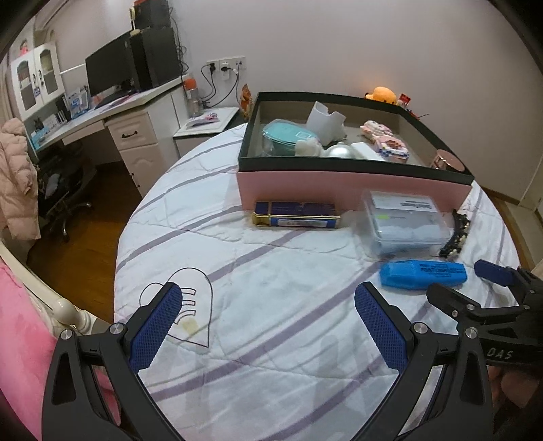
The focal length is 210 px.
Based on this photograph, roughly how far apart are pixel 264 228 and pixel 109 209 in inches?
65.84

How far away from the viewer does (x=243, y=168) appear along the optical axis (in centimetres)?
17.6

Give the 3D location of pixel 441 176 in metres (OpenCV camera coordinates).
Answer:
(0.184, -0.050, 0.159)

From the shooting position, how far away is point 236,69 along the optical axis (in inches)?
40.05

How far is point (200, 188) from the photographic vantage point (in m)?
0.230

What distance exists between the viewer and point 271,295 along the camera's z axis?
5.79 inches

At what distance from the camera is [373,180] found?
172 millimetres

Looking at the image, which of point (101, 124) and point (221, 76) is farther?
point (221, 76)

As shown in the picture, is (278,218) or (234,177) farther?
(234,177)

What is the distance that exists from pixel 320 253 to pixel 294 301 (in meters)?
0.048

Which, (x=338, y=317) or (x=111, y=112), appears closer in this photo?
(x=338, y=317)

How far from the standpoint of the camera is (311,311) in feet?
0.450

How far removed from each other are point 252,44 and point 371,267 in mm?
1321

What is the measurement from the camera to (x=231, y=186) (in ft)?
0.760

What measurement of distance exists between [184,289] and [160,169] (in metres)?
1.074

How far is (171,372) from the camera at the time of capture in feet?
0.353

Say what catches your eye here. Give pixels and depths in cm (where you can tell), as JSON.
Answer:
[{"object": "dark blue flat tin", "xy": [297, 219], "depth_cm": 18.5}, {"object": "white striped quilted cover", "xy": [272, 271], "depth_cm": 16.0}, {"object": "heart drawing", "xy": [185, 305]}]

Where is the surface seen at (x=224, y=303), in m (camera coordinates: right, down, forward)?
(-0.031, 0.059, 0.143)
